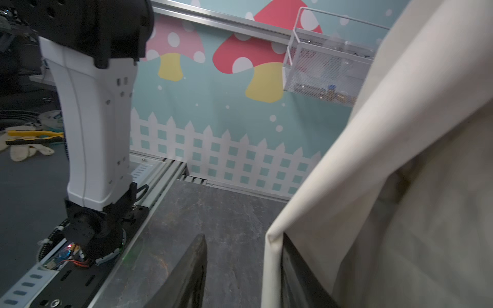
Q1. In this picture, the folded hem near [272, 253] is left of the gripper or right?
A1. right

